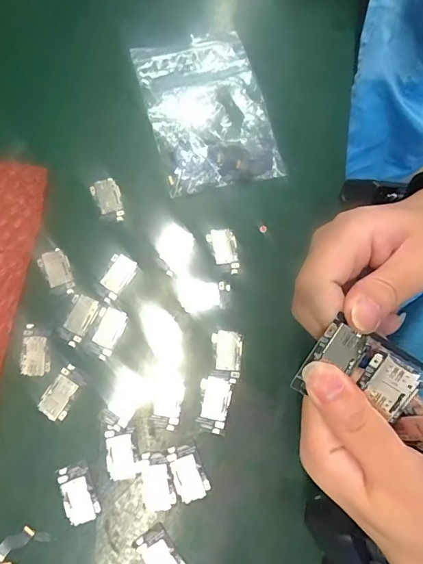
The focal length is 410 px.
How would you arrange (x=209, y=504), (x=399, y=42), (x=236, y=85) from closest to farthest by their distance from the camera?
1. (x=209, y=504)
2. (x=236, y=85)
3. (x=399, y=42)

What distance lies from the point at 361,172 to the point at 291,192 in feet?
1.312

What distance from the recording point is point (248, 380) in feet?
1.001

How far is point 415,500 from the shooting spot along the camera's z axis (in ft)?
0.548

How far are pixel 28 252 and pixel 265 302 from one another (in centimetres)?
18.9

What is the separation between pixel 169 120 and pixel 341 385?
0.259 meters

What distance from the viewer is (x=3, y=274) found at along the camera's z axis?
1.033ft

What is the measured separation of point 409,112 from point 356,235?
1.638 ft

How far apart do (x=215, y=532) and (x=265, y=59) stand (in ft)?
1.250

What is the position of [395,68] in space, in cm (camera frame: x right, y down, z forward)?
(24.7, -28.7, 55.1)

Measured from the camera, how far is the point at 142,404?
29.8 cm

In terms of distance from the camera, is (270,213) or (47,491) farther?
(270,213)

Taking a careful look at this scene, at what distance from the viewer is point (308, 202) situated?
341 mm

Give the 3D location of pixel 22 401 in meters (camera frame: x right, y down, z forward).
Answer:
(-0.137, 0.087, 0.297)

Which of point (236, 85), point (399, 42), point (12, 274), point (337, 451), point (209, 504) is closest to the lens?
point (337, 451)

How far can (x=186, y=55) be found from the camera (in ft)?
1.185

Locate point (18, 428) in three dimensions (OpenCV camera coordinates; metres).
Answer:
(-0.139, 0.105, 0.294)

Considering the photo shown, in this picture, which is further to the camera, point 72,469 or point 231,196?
point 231,196

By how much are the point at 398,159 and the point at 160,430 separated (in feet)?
1.915

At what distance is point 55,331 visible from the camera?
0.308m

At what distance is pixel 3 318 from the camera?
30.7 cm

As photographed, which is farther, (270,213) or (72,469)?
(270,213)

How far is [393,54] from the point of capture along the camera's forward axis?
542mm
